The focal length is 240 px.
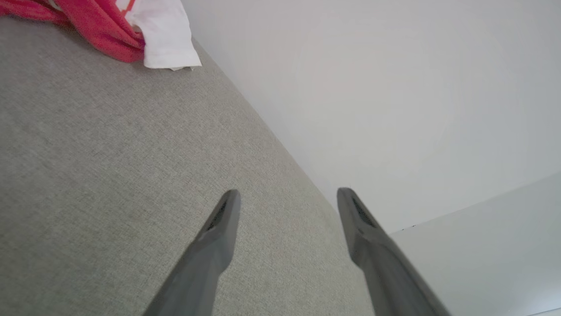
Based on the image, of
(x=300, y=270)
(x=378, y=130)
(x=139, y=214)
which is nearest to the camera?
(x=139, y=214)

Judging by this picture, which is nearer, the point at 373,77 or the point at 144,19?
the point at 144,19

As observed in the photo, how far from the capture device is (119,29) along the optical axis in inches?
7.53

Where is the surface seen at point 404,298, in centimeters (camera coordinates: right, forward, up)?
(3.0, 5.7, -3.4)

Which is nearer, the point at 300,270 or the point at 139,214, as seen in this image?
the point at 139,214

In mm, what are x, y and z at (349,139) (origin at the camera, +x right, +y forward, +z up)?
(180, 636, 48)

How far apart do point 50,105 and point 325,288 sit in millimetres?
340

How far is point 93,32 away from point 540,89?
2.677 ft

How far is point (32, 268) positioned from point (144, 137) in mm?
112

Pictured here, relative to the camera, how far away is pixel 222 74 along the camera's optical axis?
15.24 inches

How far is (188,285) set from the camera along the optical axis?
6.8cm

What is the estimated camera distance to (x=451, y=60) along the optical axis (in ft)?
1.661

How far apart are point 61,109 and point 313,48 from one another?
17.95 inches

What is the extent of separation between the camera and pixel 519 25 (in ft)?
1.481

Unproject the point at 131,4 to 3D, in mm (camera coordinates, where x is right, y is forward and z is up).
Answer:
(-132, 215, 136)

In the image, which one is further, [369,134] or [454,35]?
[369,134]

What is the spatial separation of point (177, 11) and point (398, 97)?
48.9 centimetres

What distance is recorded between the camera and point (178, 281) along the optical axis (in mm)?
68

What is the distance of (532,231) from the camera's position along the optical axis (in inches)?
30.43

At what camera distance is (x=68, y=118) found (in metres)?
0.167

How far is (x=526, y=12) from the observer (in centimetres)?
43.7

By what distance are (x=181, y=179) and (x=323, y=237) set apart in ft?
0.843

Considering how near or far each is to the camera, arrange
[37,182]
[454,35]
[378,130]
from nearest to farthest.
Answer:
[37,182] < [454,35] < [378,130]
